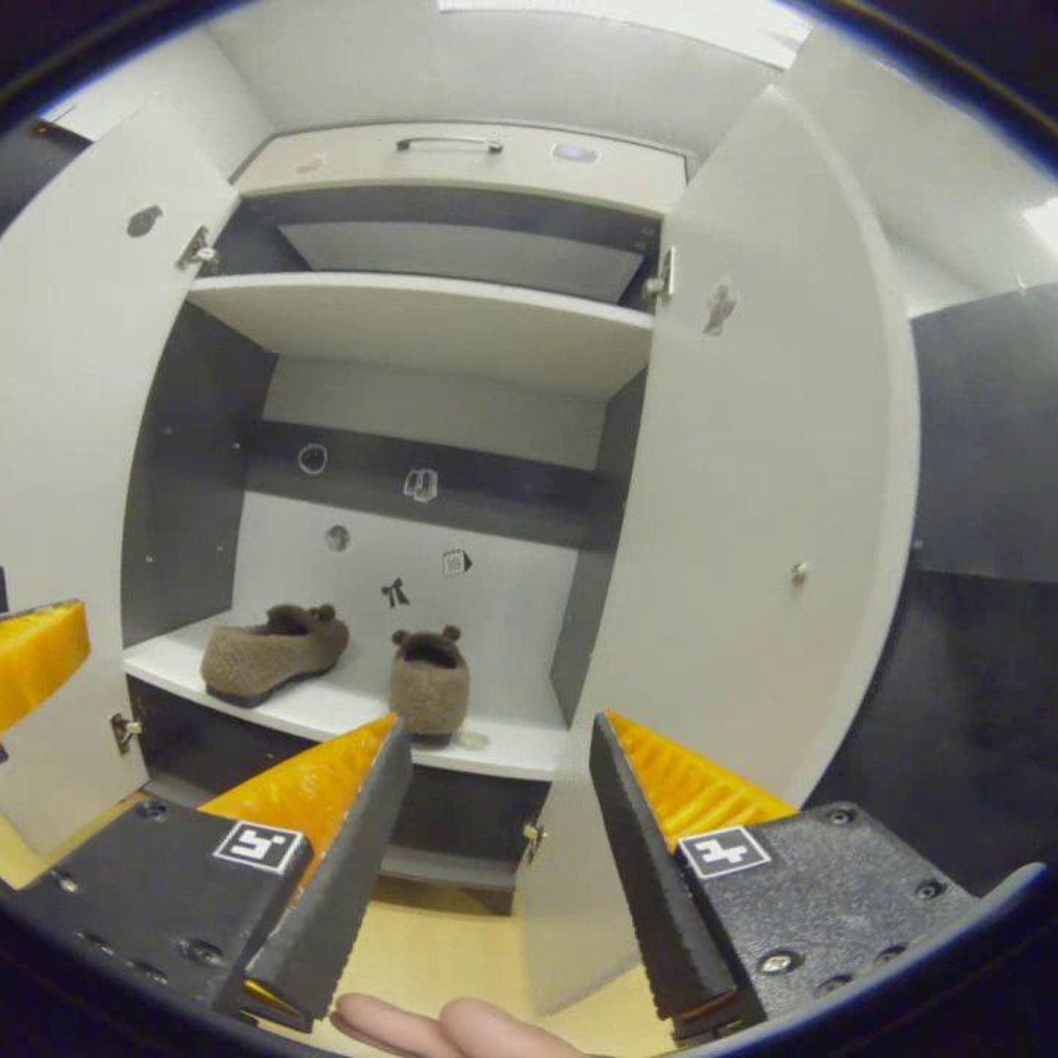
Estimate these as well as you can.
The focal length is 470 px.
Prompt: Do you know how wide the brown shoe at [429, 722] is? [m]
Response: about 0.070 m

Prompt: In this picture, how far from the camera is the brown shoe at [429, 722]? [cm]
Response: about 38.8 cm

